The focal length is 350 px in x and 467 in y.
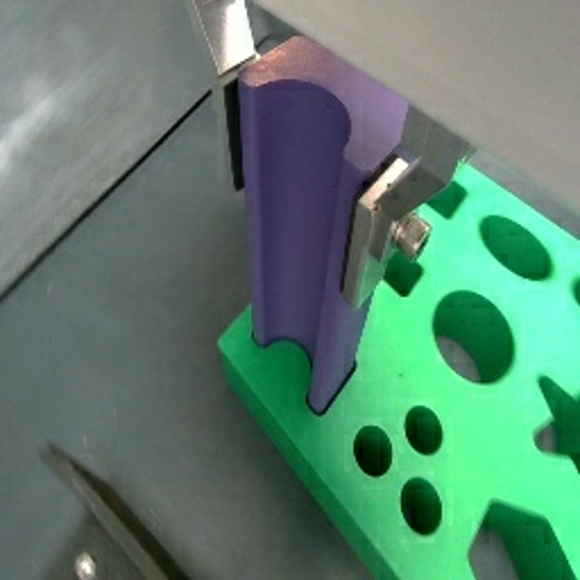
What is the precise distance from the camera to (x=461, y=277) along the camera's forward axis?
25.0 centimetres

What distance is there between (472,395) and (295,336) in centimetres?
11.9

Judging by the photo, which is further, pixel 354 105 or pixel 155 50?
pixel 155 50

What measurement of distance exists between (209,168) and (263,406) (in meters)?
0.225

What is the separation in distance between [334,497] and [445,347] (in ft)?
0.460

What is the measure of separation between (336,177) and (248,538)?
0.590 ft

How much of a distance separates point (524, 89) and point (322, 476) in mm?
172

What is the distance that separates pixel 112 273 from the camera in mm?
317

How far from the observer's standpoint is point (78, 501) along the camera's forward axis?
0.237m

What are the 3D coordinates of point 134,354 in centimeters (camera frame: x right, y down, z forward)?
(-11.9, 3.9, 28.3)

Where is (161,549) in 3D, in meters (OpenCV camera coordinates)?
(-0.075, 0.121, 0.217)

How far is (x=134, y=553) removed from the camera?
17.4 cm

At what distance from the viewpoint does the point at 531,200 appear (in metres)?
0.347

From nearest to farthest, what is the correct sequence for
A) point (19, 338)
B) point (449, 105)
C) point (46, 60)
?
1. point (449, 105)
2. point (19, 338)
3. point (46, 60)

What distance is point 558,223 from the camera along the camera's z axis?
33.4cm

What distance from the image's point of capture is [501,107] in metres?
0.060

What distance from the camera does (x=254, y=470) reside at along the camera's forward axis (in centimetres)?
24.4

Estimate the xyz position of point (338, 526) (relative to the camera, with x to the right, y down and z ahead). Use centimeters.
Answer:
(3.5, 11.1, 22.0)

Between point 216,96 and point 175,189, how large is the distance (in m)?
0.229

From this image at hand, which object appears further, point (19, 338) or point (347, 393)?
point (19, 338)

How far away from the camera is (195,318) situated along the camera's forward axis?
296mm

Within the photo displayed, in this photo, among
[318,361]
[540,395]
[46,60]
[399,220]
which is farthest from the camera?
[46,60]
